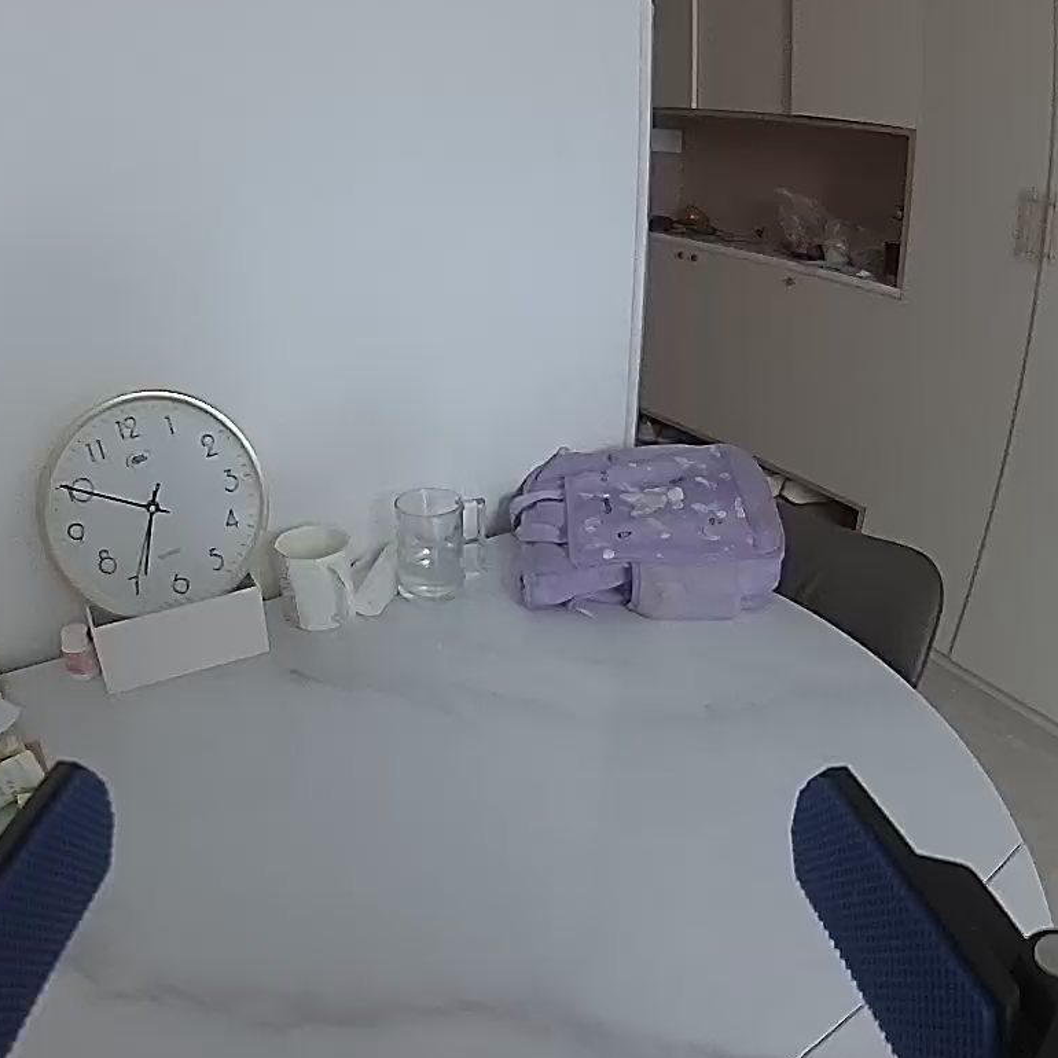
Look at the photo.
Prompt: Which way should the wall clock be pushed to move it toward the nearest side edge of the photo, right or left?
Options: right | left
Response: left

Prompt: Quick one: tapping the crumpled white tissue to move it nearer the wall clock. left or right side, as seen in the image?
Options: left | right
Response: right

